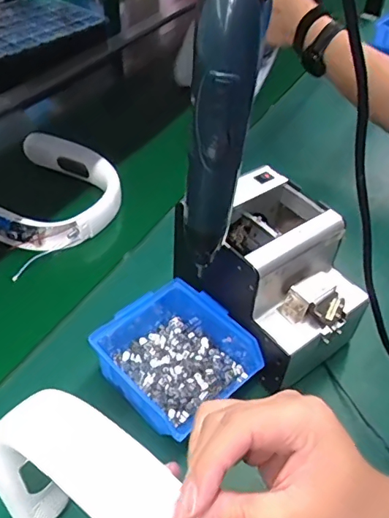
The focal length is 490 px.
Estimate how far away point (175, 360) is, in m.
0.471
